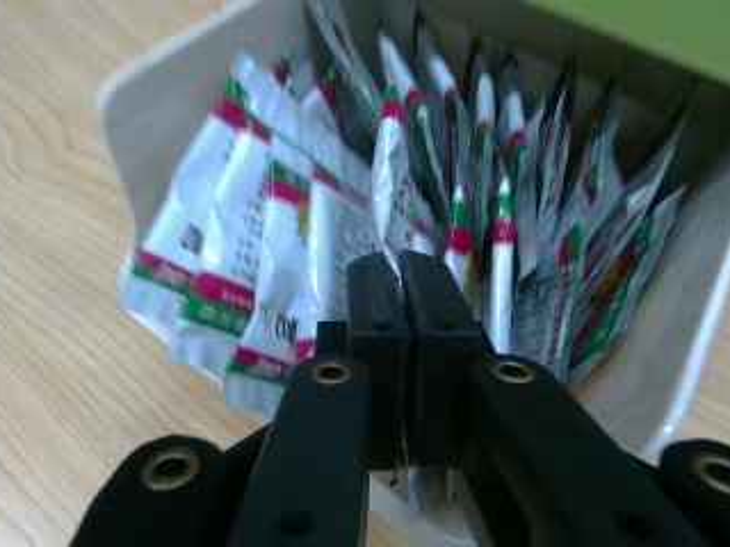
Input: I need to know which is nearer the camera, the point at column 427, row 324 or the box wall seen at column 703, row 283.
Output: the point at column 427, row 324
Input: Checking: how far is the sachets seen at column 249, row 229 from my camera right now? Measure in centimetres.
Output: 14.0 centimetres
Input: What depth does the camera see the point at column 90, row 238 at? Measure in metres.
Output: 0.224 metres
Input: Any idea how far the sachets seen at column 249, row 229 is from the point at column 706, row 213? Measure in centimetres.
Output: 11.7 centimetres
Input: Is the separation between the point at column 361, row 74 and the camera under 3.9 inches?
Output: no
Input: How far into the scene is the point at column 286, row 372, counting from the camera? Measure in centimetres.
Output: 12.9 centimetres
